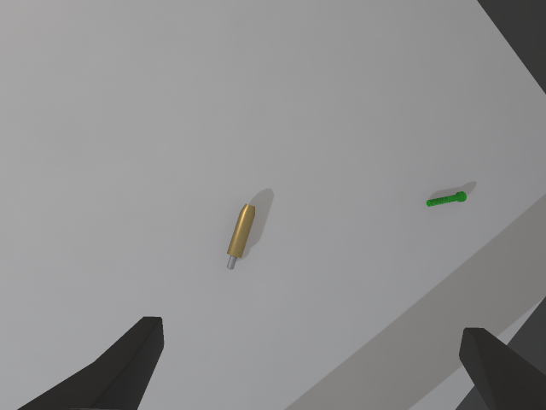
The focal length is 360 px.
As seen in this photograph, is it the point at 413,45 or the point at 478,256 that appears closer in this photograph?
the point at 413,45

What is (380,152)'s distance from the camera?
31.3 centimetres

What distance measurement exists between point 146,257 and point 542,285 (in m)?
0.372

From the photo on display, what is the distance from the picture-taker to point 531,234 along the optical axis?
1.153ft

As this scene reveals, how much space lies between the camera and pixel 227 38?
0.281 m

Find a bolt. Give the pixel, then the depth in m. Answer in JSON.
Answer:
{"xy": [448, 199], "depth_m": 0.321}

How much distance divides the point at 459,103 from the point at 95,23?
12.06 inches

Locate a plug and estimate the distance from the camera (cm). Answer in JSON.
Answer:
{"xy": [241, 234], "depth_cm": 27.7}

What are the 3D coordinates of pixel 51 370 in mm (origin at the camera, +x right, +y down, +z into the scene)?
(-161, 120, 263)

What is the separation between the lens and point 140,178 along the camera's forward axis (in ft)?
0.890

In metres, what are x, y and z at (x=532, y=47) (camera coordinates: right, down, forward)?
(0.842, -0.510, 1.175)

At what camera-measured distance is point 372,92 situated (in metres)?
0.309

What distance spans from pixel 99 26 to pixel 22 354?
24.0 cm

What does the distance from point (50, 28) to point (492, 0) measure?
4.347 feet

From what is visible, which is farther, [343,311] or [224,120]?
[343,311]

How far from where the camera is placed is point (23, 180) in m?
0.254

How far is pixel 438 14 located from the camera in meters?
0.320

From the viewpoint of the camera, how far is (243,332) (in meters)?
0.293

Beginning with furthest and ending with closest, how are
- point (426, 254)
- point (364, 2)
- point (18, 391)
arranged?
point (426, 254)
point (364, 2)
point (18, 391)
